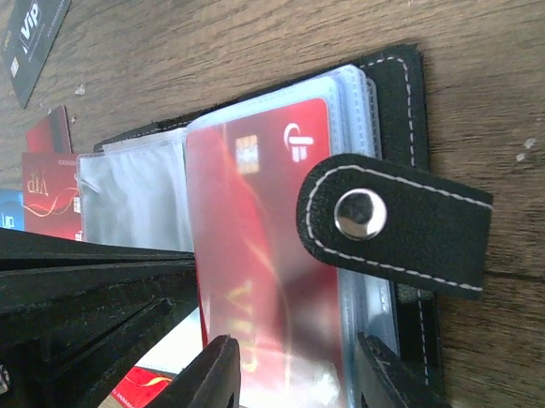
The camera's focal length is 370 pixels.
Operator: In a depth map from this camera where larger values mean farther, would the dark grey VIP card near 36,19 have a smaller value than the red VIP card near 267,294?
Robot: no
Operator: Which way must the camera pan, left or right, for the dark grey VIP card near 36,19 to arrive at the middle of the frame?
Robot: left
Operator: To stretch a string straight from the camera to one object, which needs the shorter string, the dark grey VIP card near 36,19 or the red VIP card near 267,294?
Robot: the red VIP card
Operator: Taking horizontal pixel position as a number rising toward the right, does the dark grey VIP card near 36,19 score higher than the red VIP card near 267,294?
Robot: no
